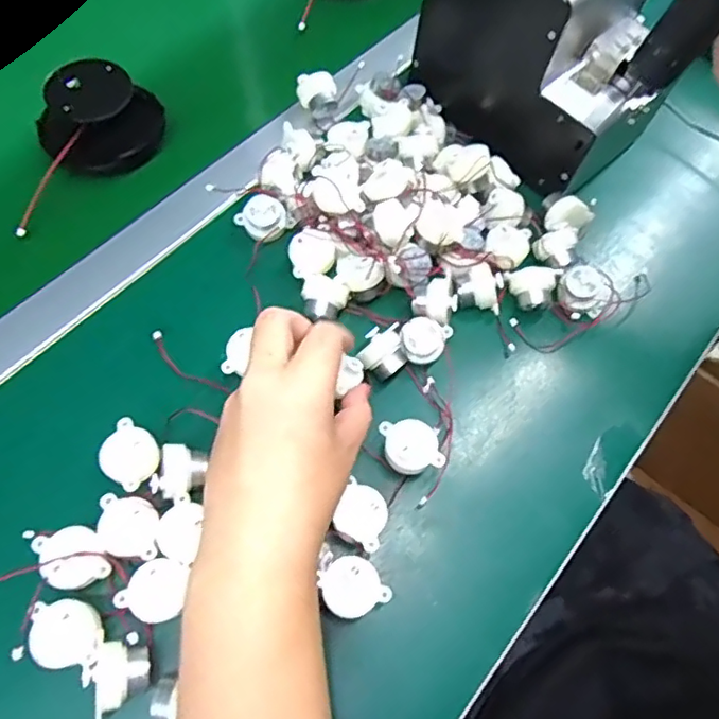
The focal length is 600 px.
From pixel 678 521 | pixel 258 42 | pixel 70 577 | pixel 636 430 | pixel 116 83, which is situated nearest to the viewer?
pixel 70 577

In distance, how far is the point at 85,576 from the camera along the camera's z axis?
1.066ft

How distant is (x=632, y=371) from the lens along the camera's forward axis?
1.432 ft

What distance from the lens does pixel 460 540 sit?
1.232 feet

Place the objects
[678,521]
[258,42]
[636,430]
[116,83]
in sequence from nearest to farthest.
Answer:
[636,430]
[116,83]
[678,521]
[258,42]

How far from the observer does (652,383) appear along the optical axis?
434 millimetres

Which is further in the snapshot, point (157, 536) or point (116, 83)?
point (116, 83)

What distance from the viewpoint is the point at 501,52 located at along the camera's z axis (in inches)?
17.81

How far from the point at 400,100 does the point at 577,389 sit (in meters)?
0.27

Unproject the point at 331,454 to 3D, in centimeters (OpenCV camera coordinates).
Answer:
(-1.5, 4.9, 31.0)

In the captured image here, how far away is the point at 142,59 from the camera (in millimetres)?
889

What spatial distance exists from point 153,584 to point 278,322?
158 millimetres

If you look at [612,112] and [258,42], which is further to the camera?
[258,42]

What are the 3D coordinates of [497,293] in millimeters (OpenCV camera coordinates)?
(98, -47, 425)

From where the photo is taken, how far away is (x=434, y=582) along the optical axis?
369 mm

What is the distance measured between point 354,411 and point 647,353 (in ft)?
0.77

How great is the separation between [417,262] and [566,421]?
0.15 m

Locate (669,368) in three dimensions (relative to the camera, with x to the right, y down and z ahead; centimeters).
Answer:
(22.6, 0.7, 43.7)

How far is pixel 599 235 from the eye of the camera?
484 millimetres

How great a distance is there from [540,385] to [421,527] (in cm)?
13.4

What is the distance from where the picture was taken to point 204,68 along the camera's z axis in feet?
3.01

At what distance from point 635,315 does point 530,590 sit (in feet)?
0.72

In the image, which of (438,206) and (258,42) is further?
(258,42)
